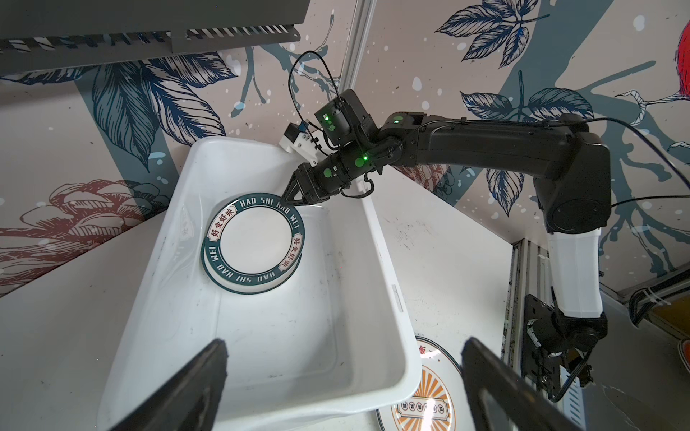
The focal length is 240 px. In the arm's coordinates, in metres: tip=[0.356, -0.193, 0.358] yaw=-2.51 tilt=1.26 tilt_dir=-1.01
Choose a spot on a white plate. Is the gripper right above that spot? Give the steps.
White plate: pixel (425, 412)
Going straight down, the gripper lands at: (295, 421)
Error right in the picture ≈ 0.220 m
Error up in the picture ≈ 0.030 m
Picture right, in the arm's axes = (cos(yaw), sin(yaw)) = (cos(-2.51), sin(-2.51)) = (-0.807, -0.590)
Picture up, in the arm's axes = (-sin(yaw), cos(yaw)) = (0.590, -0.807)
Move = error right * picture right + error up * picture up = 0.220 * (-0.807, -0.590) + 0.030 * (0.590, -0.807) = (-0.160, -0.154) m
Goal = tip + move = (0.356, -0.193) + (-0.160, -0.154) = (0.196, -0.347) m
Length of the move = sqrt((-0.160)^2 + (-0.154)^2) = 0.222 m
Lined up (within 0.02 m)? 0.222 >= 0.02, so no
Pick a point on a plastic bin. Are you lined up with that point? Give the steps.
Plastic bin: pixel (320, 338)
Going straight down, the gripper lands at: (295, 421)
Error right in the picture ≈ 0.040 m
Error up in the picture ≈ 0.119 m
Picture right, in the arm's axes = (cos(yaw), sin(yaw)) = (cos(-2.51), sin(-2.51)) = (-0.807, -0.590)
Picture up, in the arm's axes = (-sin(yaw), cos(yaw)) = (0.590, -0.807)
Move = error right * picture right + error up * picture up = 0.040 * (-0.807, -0.590) + 0.119 * (0.590, -0.807) = (0.038, -0.120) m
Goal = tip + move = (0.356, -0.193) + (0.038, -0.120) = (0.394, -0.313) m
Length of the move = sqrt(0.038^2 + (-0.120)^2) = 0.126 m
Lined up (within 0.02 m)? 0.126 >= 0.02, so no
